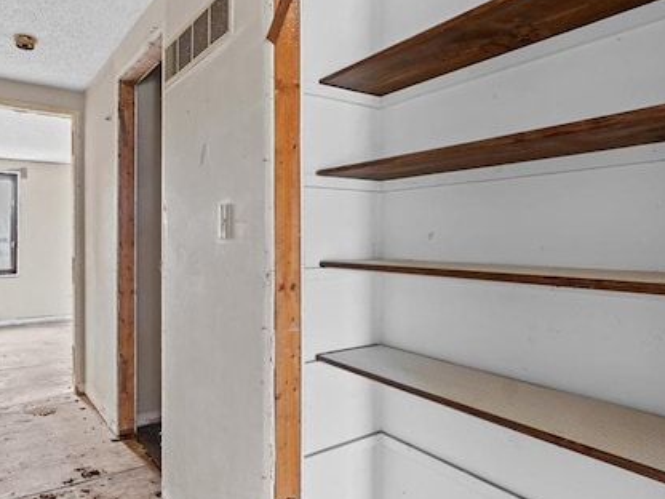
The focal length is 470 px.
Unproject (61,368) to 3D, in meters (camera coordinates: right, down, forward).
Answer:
(-2.62, 1.15, 4.25)

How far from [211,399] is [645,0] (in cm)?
173

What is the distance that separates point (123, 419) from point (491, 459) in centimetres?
227

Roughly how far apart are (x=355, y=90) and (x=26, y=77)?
2.80 metres

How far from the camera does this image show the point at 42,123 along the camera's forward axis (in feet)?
14.2

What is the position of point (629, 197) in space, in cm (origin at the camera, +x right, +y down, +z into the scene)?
(69, -12, 122)

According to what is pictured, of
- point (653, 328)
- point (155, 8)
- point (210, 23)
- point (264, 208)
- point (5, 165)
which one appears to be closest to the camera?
point (653, 328)

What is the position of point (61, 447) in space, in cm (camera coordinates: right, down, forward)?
(-162, 118, 263)

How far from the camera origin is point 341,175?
1580mm

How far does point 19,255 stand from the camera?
20.7ft

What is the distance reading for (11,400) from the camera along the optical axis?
3336 millimetres

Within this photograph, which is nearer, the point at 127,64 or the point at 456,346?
the point at 456,346

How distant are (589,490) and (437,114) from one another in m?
1.16

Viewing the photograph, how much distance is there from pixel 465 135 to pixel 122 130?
2.19m

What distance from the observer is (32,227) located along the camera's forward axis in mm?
6393

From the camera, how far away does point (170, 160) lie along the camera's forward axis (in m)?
2.08

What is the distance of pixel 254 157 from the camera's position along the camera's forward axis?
1519 millimetres

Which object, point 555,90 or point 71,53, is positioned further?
point 71,53

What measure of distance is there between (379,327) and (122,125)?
6.88 ft

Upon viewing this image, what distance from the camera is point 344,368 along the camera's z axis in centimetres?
153

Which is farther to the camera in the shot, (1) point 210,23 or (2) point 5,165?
(2) point 5,165

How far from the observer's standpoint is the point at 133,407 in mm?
2861

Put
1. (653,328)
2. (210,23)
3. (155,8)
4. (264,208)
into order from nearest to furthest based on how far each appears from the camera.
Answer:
(653,328) < (264,208) < (210,23) < (155,8)
